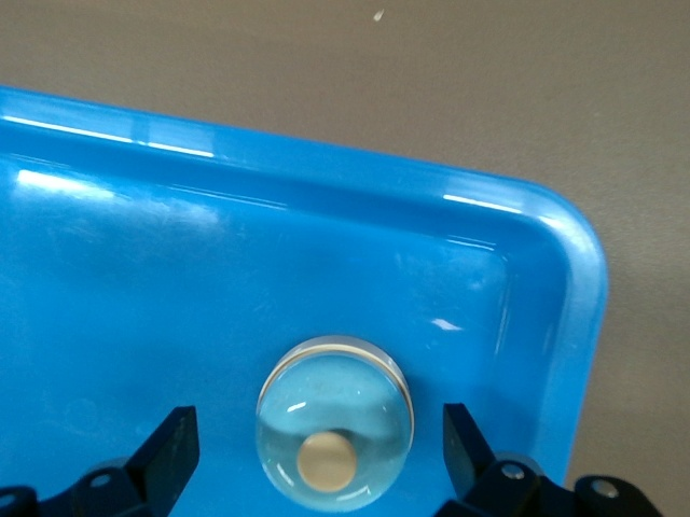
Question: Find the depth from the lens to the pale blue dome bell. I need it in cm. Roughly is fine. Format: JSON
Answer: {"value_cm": 14}

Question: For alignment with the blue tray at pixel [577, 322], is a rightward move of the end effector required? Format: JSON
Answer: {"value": true}

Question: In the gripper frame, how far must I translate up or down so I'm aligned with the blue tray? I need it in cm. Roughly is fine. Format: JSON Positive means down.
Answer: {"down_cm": -4}

